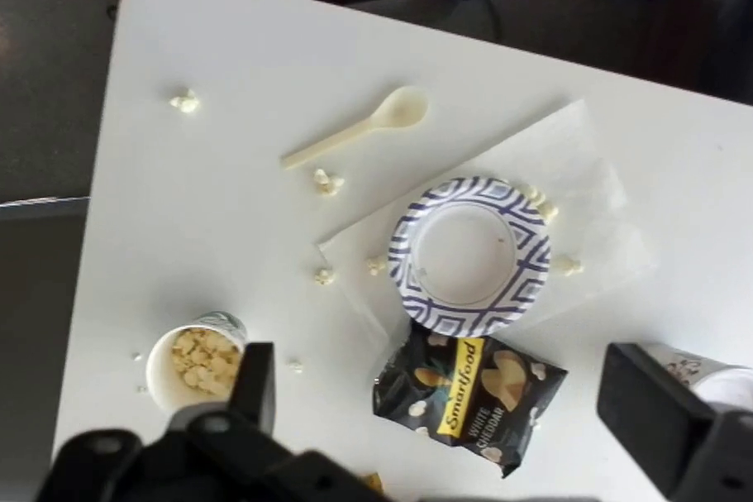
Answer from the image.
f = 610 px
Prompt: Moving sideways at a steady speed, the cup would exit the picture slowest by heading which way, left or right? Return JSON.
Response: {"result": "right"}

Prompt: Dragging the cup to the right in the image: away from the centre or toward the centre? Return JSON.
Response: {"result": "toward the centre"}

